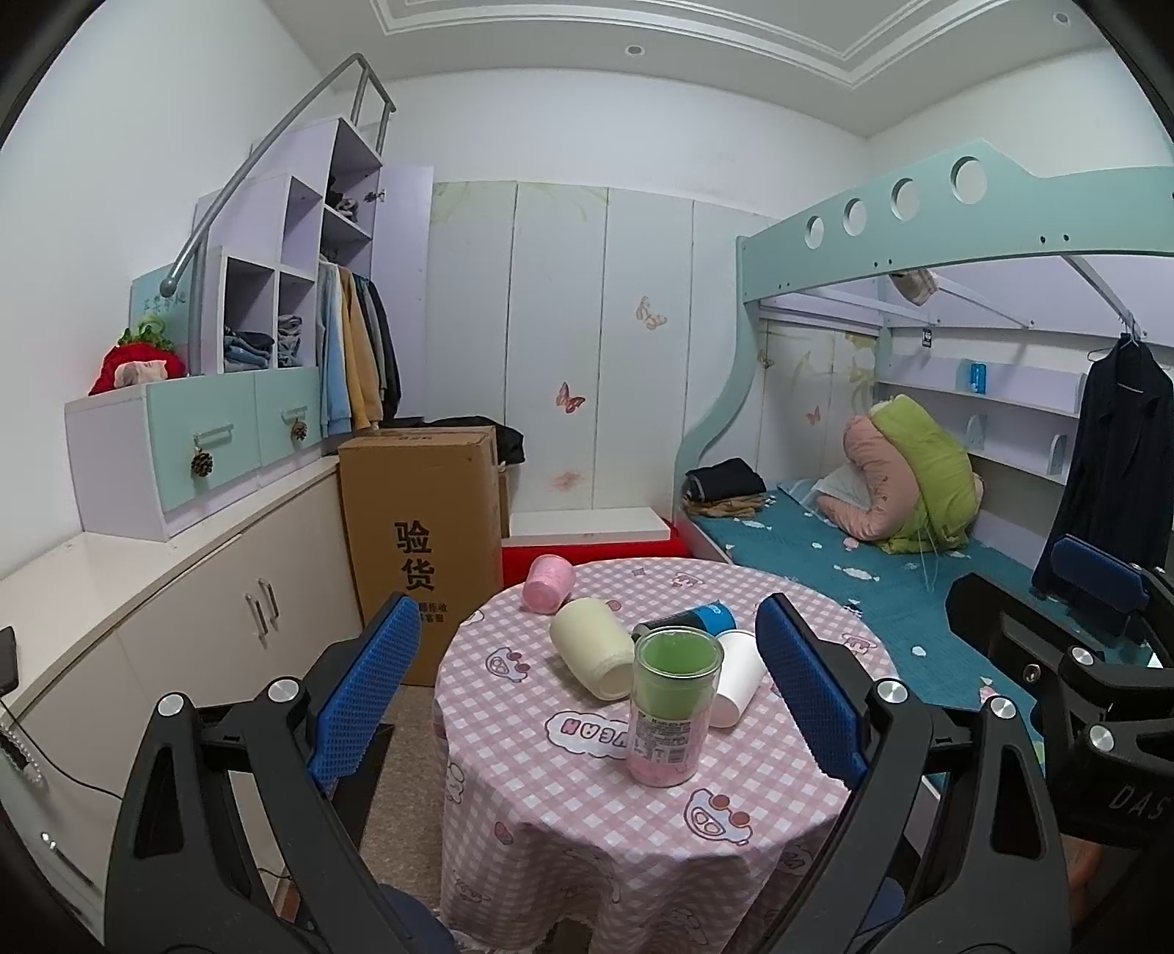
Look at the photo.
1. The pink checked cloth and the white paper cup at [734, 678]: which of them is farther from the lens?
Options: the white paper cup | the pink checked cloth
the white paper cup
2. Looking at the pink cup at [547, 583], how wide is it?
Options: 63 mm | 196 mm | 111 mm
63 mm
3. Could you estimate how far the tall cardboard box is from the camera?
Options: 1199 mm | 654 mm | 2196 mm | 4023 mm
1199 mm
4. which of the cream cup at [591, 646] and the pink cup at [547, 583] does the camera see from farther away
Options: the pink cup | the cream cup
the pink cup
